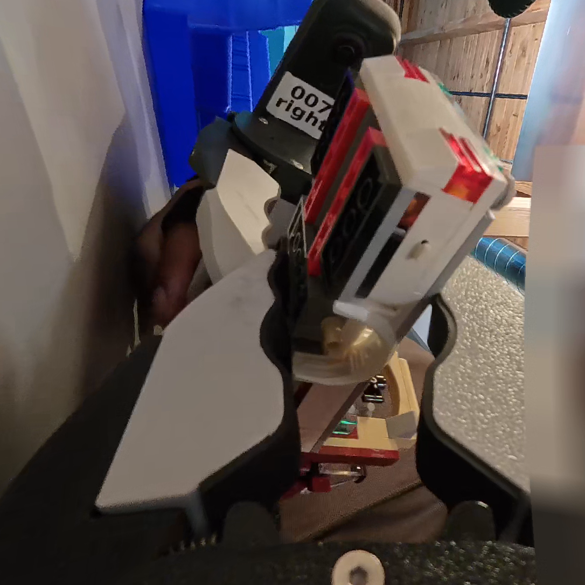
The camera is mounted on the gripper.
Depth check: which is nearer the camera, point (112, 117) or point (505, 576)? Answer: Point (505, 576)
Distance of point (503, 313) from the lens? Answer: 9.1 centimetres
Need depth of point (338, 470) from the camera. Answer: 17.6 centimetres
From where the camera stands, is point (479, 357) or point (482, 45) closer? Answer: Point (479, 357)
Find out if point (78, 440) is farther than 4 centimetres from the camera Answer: Yes
